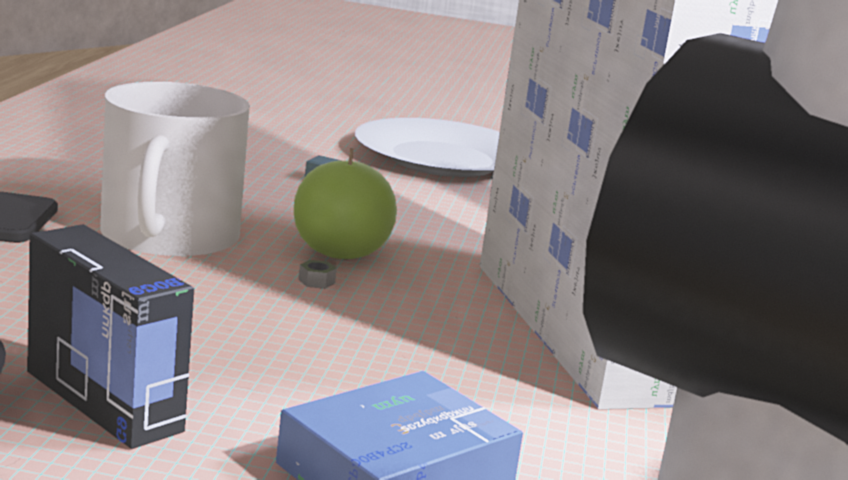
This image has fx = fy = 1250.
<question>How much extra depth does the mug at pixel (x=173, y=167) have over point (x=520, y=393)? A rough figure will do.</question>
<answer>Depth difference is 10 cm.</answer>
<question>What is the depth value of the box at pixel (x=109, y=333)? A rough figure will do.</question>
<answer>54 cm.</answer>
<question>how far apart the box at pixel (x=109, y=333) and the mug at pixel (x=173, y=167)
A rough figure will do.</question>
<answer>Approximately 22 cm.</answer>
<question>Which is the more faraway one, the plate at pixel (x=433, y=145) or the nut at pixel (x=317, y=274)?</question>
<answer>My answer is the plate.</answer>
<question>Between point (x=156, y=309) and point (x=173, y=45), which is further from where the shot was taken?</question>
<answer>Point (x=173, y=45) is deeper.</answer>
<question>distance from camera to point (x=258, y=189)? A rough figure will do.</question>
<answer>Roughly 91 cm.</answer>
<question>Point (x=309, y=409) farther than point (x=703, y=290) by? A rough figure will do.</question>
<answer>My estimate is 23 cm.</answer>
